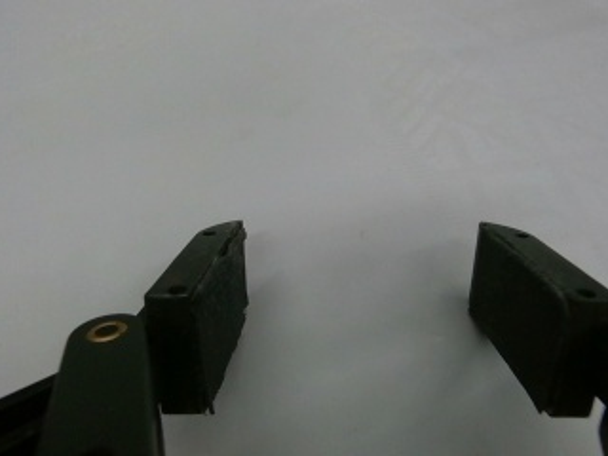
From where this photo was taken, how far away is point (475, 426)?
Answer: Approx. 9.3 cm.
Which one's nearer, point (494, 105) or point (234, 278)?
Answer: Point (234, 278).
From where this photo was taken, how far away is point (78, 272)?
Answer: Approx. 11.9 cm.
What's the camera depth reading for point (52, 143)?
Answer: Approx. 14.5 cm.
Where along the depth axis is point (379, 170), counting from the camera?
Answer: Approx. 13.1 cm.
So how far away from us is point (76, 253) in this picture?
Answer: Approx. 12.2 cm.
Estimate, in the real 3D scene, the distance from point (76, 253) to point (52, 143).
Answer: Approx. 4.8 cm.
